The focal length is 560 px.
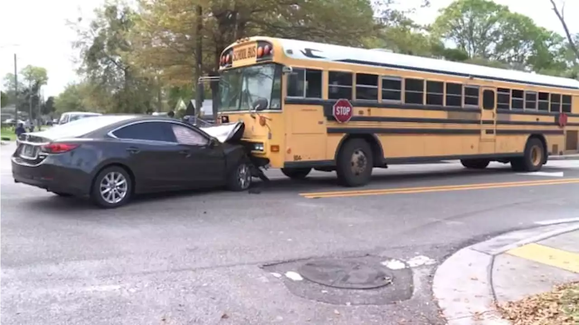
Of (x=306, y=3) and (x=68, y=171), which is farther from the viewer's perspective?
(x=306, y=3)

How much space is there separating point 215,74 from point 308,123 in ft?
42.3

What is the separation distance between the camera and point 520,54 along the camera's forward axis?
6375 cm

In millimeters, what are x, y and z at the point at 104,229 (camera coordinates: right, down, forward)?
(-2399, 866, 7328)

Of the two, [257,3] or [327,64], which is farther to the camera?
[257,3]

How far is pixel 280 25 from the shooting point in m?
22.2

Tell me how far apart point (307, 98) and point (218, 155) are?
2161 millimetres

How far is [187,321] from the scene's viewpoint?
4363 millimetres

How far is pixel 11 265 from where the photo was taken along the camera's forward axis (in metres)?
5.59

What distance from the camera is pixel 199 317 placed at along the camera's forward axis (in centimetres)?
445

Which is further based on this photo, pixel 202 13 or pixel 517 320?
pixel 202 13

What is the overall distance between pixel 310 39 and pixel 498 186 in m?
11.1

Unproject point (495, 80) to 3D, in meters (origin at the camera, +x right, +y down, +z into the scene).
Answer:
(5.56, -2.21, 15.27)

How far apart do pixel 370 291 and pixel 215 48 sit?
19.0 m

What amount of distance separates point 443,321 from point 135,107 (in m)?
47.7

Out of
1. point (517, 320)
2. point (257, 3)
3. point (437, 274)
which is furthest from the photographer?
point (257, 3)

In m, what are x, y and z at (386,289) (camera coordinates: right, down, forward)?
(0.94, 1.22, 5.43)

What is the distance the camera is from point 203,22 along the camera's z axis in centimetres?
2155

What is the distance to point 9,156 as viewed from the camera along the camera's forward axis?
22.1 meters

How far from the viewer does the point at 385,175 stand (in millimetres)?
15227

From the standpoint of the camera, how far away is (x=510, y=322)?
178 inches

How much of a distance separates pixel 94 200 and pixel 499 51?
6230 centimetres

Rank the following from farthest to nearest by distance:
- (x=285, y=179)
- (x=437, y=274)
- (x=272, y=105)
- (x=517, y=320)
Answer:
(x=285, y=179) → (x=272, y=105) → (x=437, y=274) → (x=517, y=320)
